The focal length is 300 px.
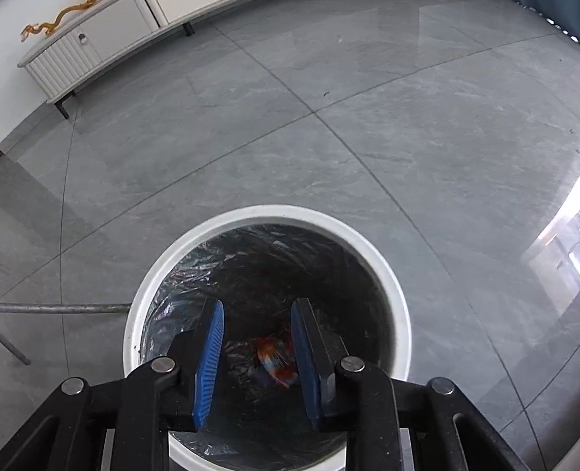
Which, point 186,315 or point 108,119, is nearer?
point 186,315

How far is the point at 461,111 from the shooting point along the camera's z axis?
0.657m

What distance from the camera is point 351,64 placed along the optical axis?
2.702 feet

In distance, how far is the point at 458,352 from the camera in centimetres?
41.7

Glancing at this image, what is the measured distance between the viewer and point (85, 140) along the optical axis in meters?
0.941

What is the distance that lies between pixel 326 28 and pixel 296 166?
29.48 inches

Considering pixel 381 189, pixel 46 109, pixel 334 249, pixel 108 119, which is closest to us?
pixel 334 249

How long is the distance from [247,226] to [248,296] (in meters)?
0.110

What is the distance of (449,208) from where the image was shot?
0.541 metres

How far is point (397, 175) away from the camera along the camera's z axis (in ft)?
1.961

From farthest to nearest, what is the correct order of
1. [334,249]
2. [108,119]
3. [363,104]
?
1. [108,119]
2. [363,104]
3. [334,249]

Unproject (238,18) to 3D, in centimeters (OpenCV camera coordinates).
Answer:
(-22.5, -107.6, 120.7)

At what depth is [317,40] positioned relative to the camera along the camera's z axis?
0.938m

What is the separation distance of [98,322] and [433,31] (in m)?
1.431

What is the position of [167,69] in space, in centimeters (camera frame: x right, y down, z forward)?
(-49.6, -70.3, 106.0)

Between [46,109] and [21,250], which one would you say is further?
[46,109]

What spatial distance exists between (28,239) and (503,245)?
1326 millimetres

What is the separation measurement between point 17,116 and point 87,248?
1359 mm

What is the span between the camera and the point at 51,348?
21.06 inches

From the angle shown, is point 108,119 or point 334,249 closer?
point 334,249

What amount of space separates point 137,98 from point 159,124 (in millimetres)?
288

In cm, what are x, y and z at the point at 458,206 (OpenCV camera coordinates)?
(33.9, -5.7, 53.9)

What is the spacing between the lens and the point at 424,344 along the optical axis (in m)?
0.436
